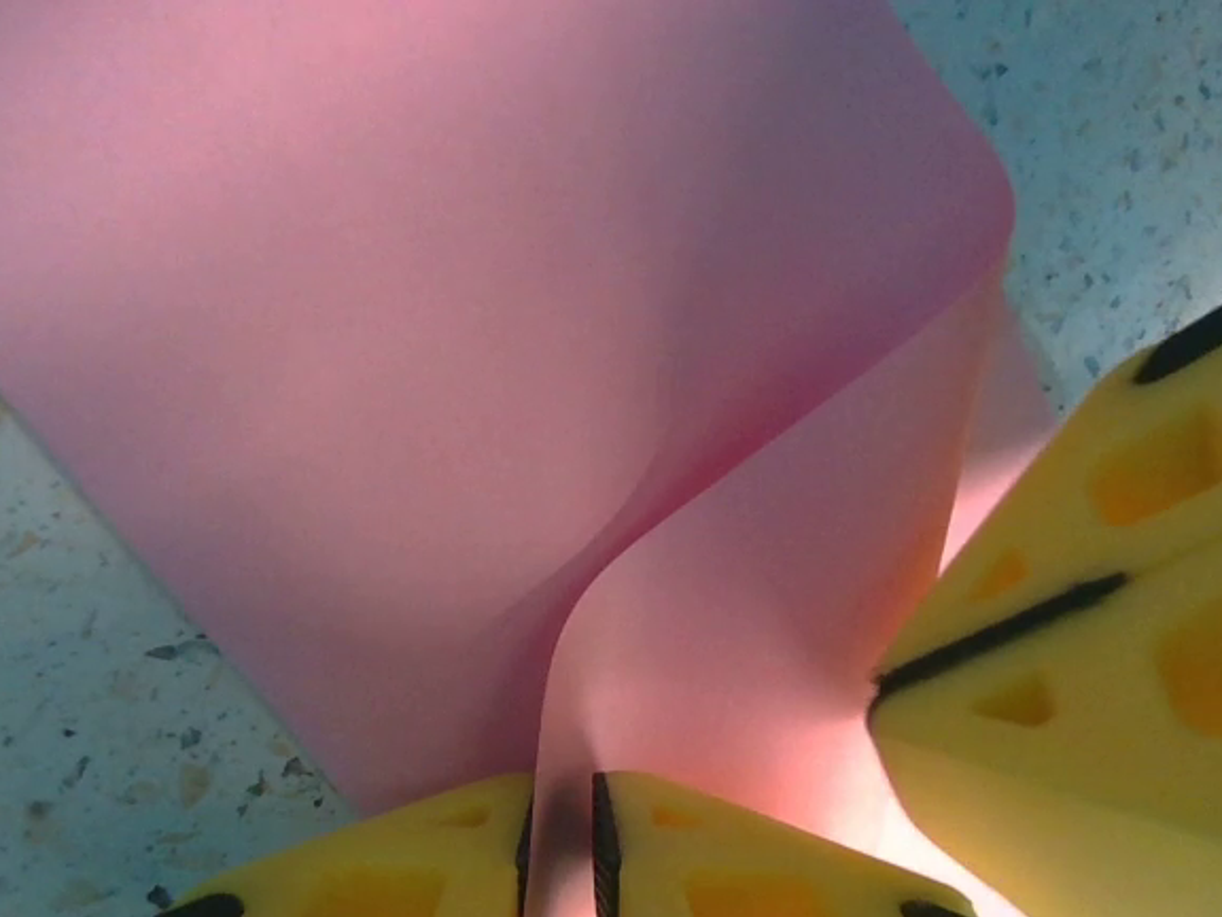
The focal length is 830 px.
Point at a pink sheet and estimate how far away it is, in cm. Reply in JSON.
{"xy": [391, 306], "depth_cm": 8.0}
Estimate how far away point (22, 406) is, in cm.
7.1
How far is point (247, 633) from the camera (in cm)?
8.0
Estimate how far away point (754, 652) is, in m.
0.10
